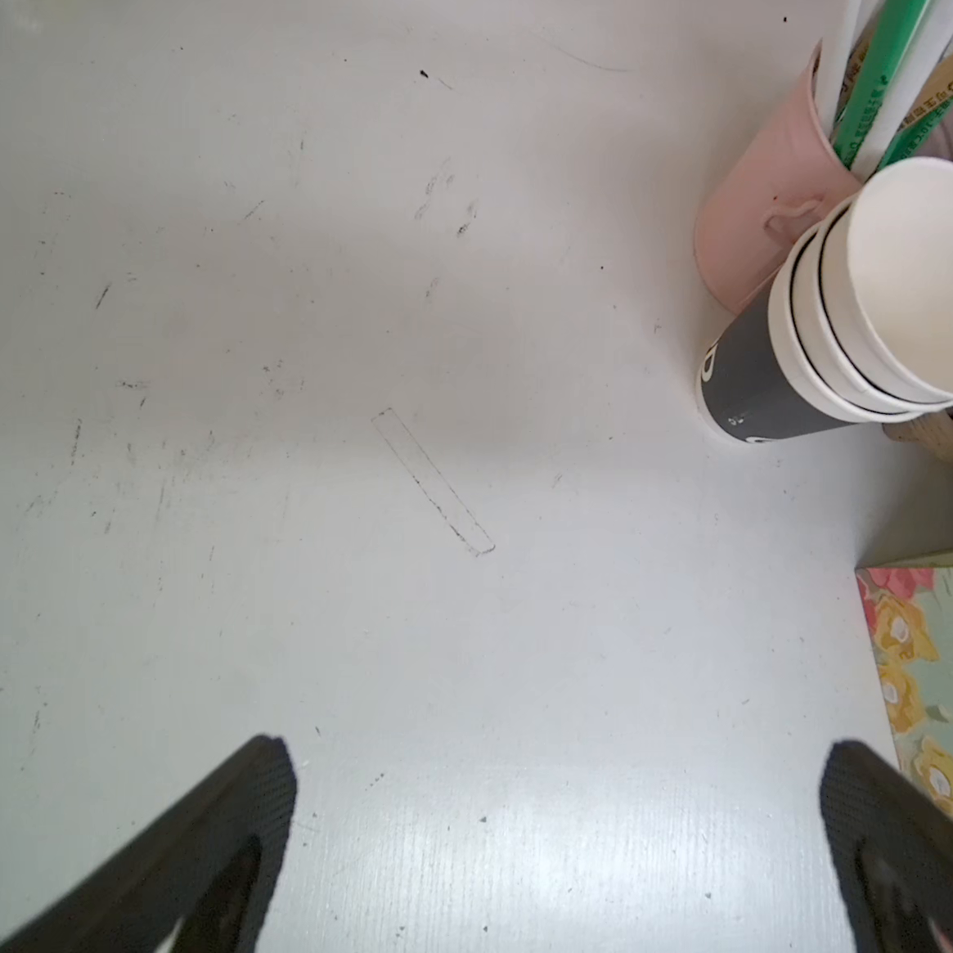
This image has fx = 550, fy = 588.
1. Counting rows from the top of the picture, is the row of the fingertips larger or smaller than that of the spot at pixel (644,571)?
The row number is larger for the fingertips.
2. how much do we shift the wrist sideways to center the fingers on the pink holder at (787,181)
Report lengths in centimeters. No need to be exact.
That's 11 cm to the right.
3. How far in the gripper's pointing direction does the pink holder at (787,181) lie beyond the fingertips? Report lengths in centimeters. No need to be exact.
Still 23 cm.
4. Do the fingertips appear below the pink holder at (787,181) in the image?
Yes.
